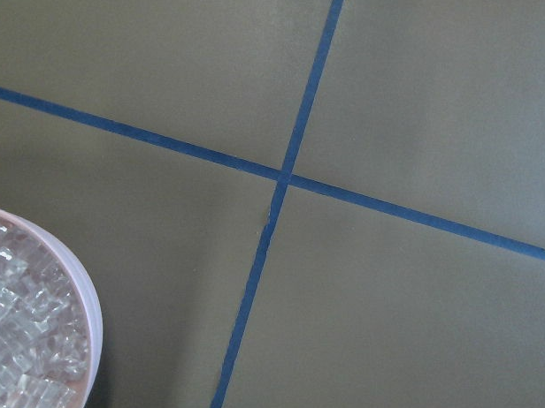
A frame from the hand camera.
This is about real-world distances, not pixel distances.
dist point [124, 181] to point [123, 203]:
2.0 cm
point [482, 262] distance from viewpoint:
37.5 cm
est. distance point [497, 349] to point [318, 109]:
27.5 cm
estimated depth of point [497, 349]:
37.5 cm
camera-to-point [124, 181] distance:
36.3 cm
camera range to point [123, 203]:
36.2 cm
camera range to point [541, 385]:
37.6 cm
estimated depth of point [224, 379]:
36.4 cm
